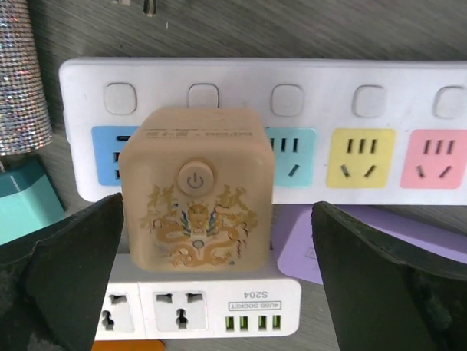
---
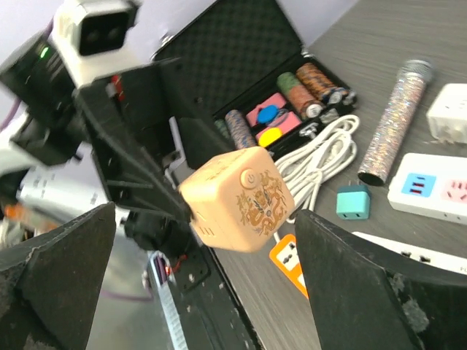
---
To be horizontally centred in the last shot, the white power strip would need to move left.
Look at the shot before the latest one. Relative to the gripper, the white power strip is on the right.
